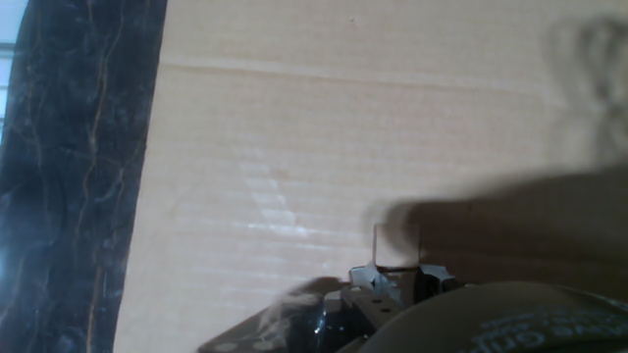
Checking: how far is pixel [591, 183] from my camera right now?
The distance between the lens and pixel [591, 183] is 22.6 cm.
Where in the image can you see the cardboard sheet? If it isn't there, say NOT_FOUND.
[324, 127]
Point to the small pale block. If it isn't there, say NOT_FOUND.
[396, 244]
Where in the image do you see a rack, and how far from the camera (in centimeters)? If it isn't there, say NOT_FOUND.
NOT_FOUND
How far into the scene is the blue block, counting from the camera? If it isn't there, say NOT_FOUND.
NOT_FOUND
